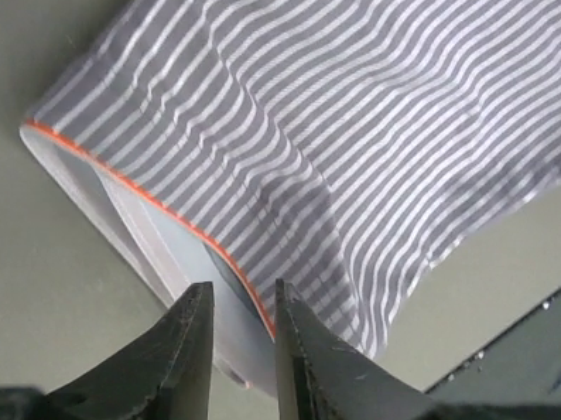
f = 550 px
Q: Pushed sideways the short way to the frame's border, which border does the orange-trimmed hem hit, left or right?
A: left
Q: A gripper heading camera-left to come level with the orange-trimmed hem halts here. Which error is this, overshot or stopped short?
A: stopped short
